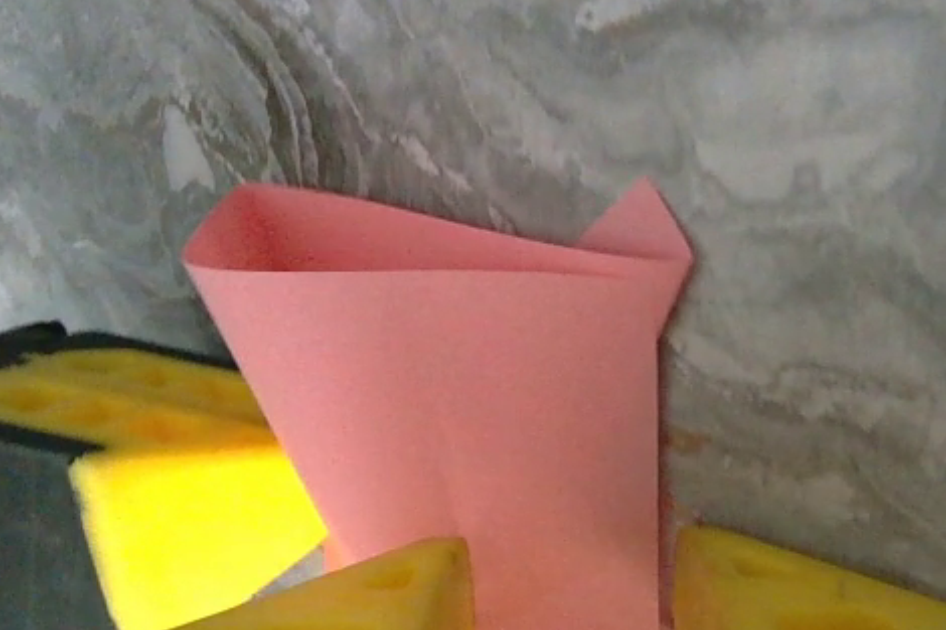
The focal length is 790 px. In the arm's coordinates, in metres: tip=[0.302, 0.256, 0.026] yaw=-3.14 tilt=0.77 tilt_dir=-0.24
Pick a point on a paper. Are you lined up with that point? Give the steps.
Paper: at (453, 377)
Spot straight below the gripper: (606, 548)
Offset right in the image ≈ -0.018 m
Offset up in the image ≈ 0.021 m
Image right, in the arm's axes = (cos(yaw), sin(yaw)) = (cos(-3.14), sin(-3.14)) = (-1.000, -0.002)
Image up, in the arm's axes = (-sin(yaw), cos(yaw)) = (0.002, -1.000)
Move = offset right · image right + offset up · image up = -0.018 · (-1.000, -0.002) + 0.021 · (0.002, -1.000) = (0.018, -0.021) m
Goal = tip + move = (0.302, 0.256) + (0.018, -0.021) = (0.320, 0.235) m
Distance to move = √(0.018² + (-0.021)²) = 0.028 m
Lined up (within 0.02 m)? 0.028 ≥ 0.02, so no
